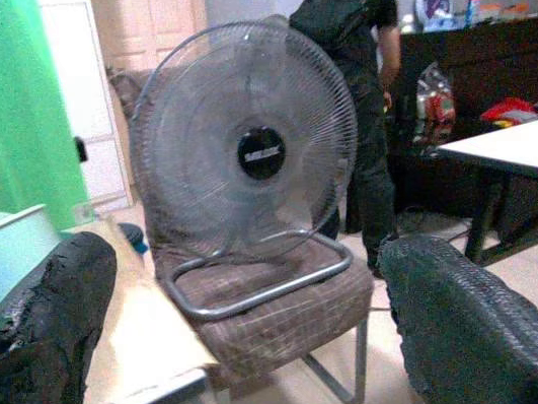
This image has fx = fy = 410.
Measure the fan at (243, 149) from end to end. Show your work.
Actual size: about 46.4 cm
Edge pixels: (242, 262), (245, 22)
Size in pixels = sqrt((245 - 242)^2 + (262 - 22)^2) = 240 px
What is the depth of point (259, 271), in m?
0.867
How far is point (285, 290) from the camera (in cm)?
79.8
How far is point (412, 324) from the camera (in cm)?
8.6
